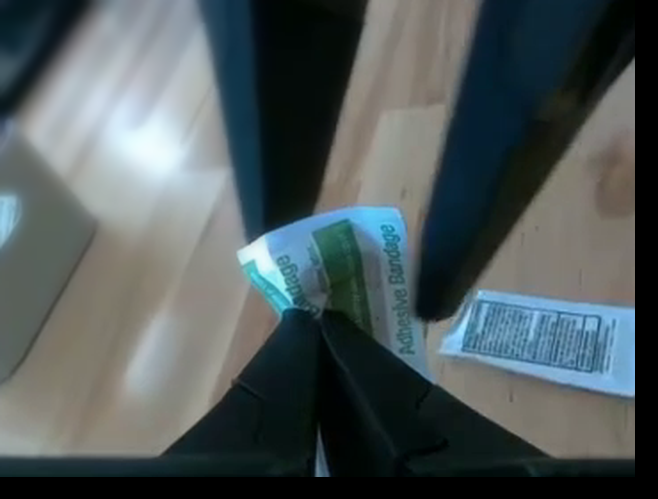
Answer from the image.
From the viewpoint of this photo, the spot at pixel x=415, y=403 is 2.8 in away.
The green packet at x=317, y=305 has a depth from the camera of 4.1 in.
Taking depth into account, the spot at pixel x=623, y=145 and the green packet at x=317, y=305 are 7.5 in apart.
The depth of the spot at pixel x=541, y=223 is 9.3 in.
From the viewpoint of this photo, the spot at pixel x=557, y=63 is 2.9 in away.
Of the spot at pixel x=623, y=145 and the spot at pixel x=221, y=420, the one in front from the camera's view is the spot at pixel x=221, y=420.
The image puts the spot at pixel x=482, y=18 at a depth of 3.0 in.
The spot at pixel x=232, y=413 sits 2.6 in from the camera.
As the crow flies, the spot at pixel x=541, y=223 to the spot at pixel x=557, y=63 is 6.9 in.
